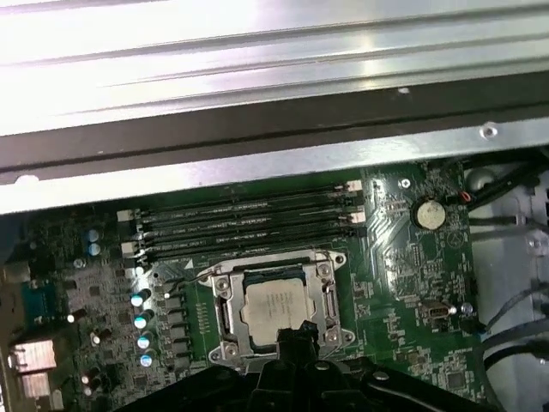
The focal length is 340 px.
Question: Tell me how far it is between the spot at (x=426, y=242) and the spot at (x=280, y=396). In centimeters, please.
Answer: About 18.7 cm, straight-line.

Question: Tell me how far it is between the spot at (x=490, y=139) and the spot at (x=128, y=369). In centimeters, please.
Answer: About 25.3 cm, straight-line.

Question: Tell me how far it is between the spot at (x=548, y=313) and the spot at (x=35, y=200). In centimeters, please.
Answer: About 33.8 cm, straight-line.

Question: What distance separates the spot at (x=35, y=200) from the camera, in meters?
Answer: Roughly 0.082 m from the viewpoint.

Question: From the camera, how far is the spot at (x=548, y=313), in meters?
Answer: It's roughly 0.263 m from the lens.

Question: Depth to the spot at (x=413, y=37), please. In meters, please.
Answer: About 0.254 m.

